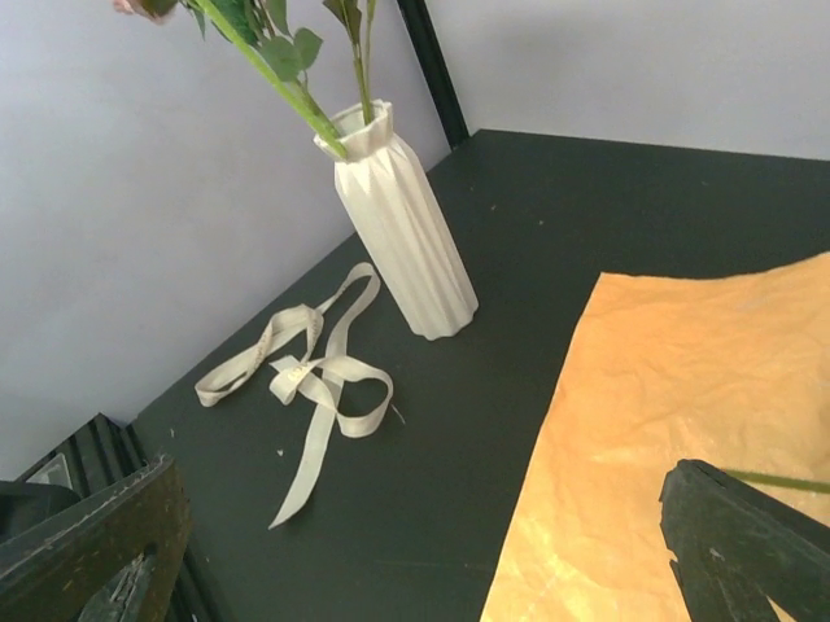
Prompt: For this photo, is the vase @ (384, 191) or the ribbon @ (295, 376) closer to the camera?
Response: the vase

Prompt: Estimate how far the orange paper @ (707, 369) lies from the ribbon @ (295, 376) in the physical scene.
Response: 39.0 cm

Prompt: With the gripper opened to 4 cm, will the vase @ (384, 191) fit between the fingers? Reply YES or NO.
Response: NO

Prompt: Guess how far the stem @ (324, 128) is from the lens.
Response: 43.4 cm

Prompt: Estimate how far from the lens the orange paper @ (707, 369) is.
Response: 39.3 cm

